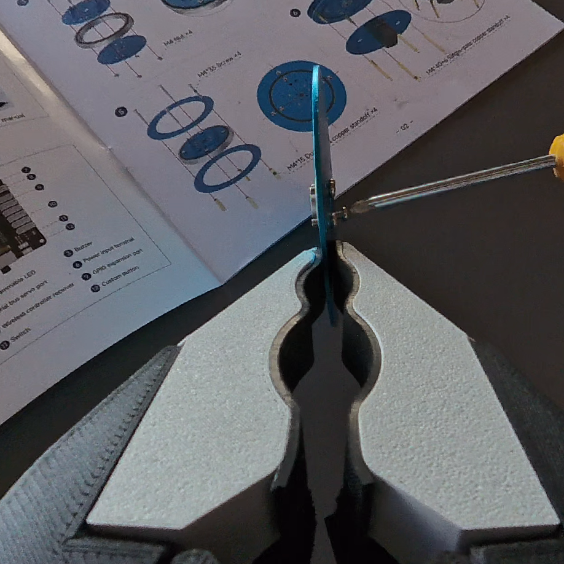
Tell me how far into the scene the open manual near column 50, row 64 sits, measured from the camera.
approx. 23.3 cm
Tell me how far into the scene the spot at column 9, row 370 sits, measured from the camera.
approx. 16.9 cm
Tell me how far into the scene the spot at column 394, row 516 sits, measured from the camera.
approx. 6.7 cm
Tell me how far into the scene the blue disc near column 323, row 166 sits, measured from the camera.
approx. 12.6 cm
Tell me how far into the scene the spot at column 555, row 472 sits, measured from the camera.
approx. 6.6 cm
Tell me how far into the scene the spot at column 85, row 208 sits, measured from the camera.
approx. 19.7 cm
